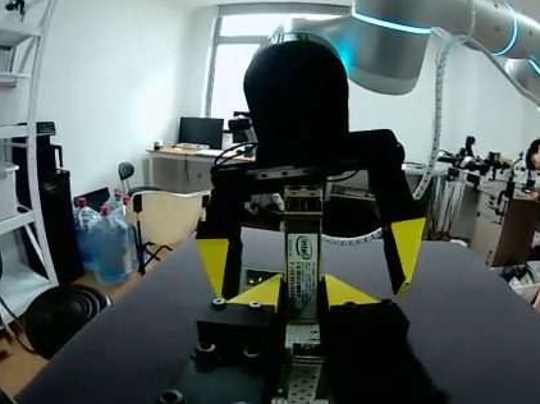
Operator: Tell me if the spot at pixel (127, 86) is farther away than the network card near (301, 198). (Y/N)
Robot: Y.
